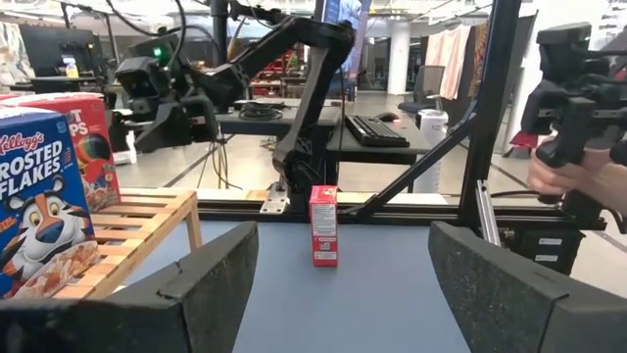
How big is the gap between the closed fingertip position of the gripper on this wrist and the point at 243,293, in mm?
39

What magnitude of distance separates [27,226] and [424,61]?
514.9 cm

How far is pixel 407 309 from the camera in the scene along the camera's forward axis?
0.443 meters

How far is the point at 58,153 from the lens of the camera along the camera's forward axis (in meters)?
0.217

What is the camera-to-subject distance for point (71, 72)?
355.7 centimetres

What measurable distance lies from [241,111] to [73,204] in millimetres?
935

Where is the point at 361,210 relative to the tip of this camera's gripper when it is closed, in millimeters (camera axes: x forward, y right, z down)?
(562, 86, 46)

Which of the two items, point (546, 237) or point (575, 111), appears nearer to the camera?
point (575, 111)

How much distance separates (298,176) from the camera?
0.651 m

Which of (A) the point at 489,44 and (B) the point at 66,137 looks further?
(A) the point at 489,44

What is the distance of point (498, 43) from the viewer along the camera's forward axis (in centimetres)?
54.5

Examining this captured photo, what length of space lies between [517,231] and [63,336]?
0.776 m

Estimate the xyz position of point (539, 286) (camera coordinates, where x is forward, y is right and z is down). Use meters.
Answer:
(0.062, 0.044, 0.021)

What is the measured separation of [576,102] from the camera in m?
0.310

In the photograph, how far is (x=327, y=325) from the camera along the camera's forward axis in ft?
1.361

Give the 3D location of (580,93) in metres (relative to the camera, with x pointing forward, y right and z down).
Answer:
(0.316, 0.266, -0.087)

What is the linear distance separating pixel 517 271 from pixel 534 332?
0.041ft

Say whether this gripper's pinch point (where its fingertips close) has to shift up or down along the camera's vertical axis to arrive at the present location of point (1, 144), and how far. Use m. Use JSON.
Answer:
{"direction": "up", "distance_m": 0.039}

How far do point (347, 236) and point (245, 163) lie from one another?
9.625 ft

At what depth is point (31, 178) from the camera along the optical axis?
20.0 centimetres

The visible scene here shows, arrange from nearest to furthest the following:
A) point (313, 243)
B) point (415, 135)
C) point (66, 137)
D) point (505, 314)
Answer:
point (505, 314) → point (66, 137) → point (313, 243) → point (415, 135)

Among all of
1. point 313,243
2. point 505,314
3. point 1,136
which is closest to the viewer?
point 505,314

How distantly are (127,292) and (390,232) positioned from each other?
61.4 centimetres

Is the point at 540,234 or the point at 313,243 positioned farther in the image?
the point at 540,234

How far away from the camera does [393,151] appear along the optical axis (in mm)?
1010

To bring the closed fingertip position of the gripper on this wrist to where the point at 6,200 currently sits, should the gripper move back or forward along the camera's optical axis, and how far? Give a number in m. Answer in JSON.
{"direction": "forward", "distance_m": 0.077}

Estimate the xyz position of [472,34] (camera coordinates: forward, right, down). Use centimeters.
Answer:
(415.0, 206.3, -190.9)
